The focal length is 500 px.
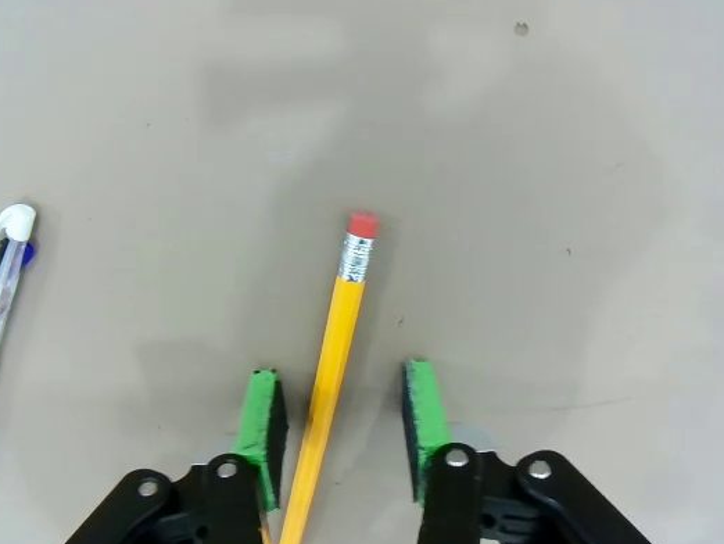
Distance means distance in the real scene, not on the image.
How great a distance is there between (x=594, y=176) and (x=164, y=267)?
0.397 feet

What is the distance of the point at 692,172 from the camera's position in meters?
0.13

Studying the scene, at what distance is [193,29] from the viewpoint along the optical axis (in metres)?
0.11

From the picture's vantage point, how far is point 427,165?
4.89 inches

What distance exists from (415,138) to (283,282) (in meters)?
0.05

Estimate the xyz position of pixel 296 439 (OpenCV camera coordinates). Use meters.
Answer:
(-0.021, 0.055, 0.158)

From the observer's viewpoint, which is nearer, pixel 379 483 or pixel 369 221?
pixel 369 221

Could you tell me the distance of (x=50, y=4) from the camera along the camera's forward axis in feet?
0.33

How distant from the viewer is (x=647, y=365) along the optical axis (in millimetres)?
153

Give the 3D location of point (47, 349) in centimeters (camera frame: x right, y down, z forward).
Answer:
(-10.3, 2.5, 14.2)

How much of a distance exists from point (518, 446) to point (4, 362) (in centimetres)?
18.4

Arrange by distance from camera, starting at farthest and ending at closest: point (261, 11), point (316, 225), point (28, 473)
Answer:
point (28, 473) → point (316, 225) → point (261, 11)

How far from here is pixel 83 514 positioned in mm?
174

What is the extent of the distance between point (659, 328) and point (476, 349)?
0.215ft

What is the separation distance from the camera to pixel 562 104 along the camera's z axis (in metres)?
0.12

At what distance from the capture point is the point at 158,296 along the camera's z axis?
13.5 centimetres

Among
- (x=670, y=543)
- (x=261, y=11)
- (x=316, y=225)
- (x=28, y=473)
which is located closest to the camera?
(x=261, y=11)

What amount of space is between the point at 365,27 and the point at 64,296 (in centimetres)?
11.5

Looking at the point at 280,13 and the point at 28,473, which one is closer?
the point at 280,13

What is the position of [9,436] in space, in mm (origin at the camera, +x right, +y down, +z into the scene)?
(-139, 65, 157)

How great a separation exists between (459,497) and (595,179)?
3.55 inches

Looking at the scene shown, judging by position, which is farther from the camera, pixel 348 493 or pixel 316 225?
pixel 348 493

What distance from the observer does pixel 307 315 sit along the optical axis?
0.14m
